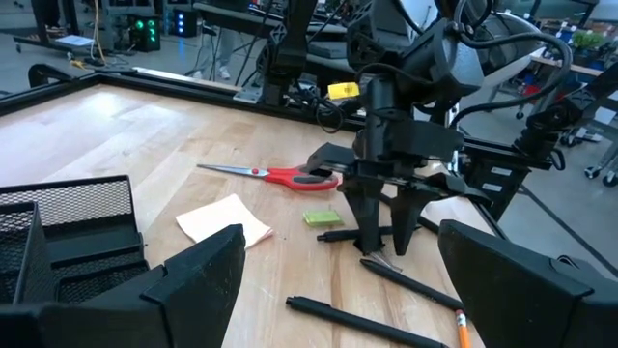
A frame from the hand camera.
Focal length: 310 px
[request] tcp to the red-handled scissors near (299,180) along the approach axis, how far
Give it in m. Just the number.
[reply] 0.307
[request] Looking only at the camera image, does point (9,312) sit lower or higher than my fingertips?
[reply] lower
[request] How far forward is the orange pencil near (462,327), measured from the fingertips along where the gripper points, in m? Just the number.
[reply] 0.114
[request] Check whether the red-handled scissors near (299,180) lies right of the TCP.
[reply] no
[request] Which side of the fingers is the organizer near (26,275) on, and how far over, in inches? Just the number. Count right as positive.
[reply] -5.5
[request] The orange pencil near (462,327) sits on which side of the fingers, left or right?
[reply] right
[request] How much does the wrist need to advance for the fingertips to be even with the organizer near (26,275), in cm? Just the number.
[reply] 2.0
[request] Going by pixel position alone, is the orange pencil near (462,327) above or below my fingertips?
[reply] below
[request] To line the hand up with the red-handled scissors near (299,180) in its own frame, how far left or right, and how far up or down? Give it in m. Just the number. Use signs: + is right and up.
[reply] -0.027, -0.095
